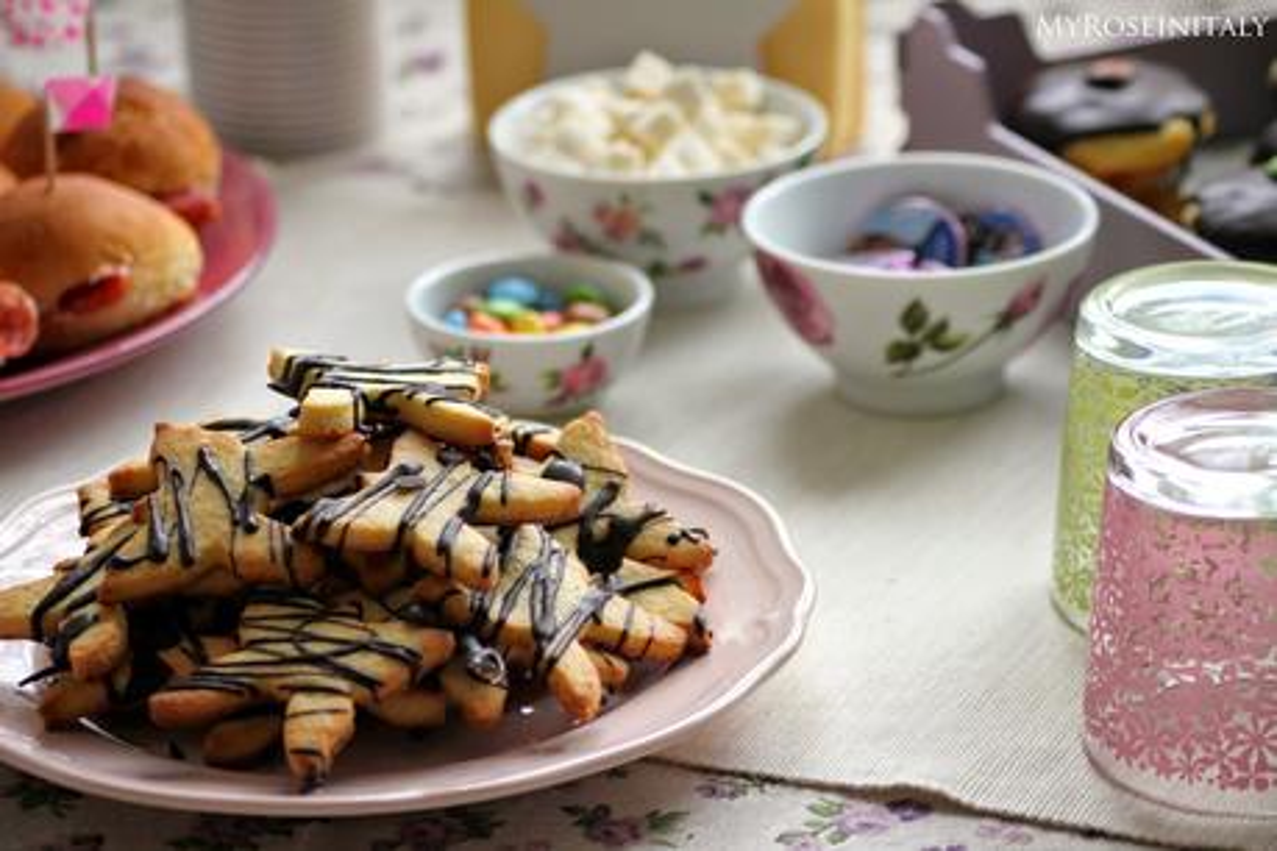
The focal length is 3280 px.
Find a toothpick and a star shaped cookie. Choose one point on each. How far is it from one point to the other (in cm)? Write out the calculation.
Toothpick: at (51, 148), depth ≈ 117.4 cm
Star shaped cookie: at (304, 674), depth ≈ 92.6 cm
Gap in the image plane ≈ 20.5 cm
Depth gap = 117.4 - 92.6 = 24.8 cm
Straight-line distance = sqrt(gap in the image plane^2 + depth gap^2) = sqrt(20.5^2 + 24.8^2) = 32.2 cm
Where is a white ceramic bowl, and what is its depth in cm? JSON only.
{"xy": [916, 307], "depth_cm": 115.6}
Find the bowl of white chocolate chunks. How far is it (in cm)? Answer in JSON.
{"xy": [655, 165], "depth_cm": 127.3}
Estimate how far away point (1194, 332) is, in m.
0.999
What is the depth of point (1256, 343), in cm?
99.0
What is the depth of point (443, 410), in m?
0.988
